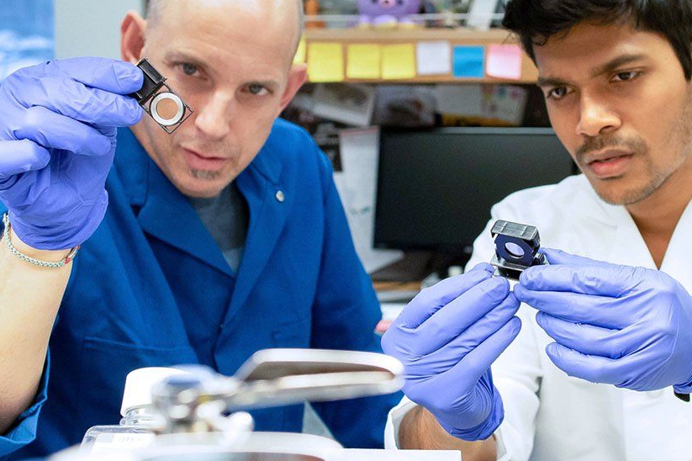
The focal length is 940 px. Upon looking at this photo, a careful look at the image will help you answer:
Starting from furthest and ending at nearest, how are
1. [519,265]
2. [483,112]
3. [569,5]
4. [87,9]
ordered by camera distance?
[483,112], [87,9], [569,5], [519,265]

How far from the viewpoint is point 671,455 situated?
4.30ft

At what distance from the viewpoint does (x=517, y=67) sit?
8.89 ft

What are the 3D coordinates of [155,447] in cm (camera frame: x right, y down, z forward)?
(-7, 8, 37)

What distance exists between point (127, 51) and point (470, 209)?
1.64m

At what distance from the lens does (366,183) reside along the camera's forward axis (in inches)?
125

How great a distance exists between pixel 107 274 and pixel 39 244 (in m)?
0.24

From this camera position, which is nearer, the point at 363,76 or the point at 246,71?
the point at 246,71

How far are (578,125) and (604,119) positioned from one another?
1.7 inches

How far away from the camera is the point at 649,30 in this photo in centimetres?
142

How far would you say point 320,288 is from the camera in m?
1.69

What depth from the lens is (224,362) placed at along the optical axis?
4.92 feet

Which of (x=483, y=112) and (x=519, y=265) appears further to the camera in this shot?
(x=483, y=112)

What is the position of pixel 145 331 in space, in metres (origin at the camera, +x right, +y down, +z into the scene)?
(-0.30, 0.15, 1.41)

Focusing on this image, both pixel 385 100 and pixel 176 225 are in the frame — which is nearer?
pixel 176 225

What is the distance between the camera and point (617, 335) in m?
1.09

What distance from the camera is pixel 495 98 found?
312cm

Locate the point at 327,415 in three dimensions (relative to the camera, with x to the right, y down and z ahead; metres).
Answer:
(-0.03, 0.32, 1.61)

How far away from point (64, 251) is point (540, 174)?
2.03 m

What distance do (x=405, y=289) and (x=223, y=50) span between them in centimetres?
166

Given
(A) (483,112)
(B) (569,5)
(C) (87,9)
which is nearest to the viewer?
(B) (569,5)

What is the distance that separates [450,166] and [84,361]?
185cm

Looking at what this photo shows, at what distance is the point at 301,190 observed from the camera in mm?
1690
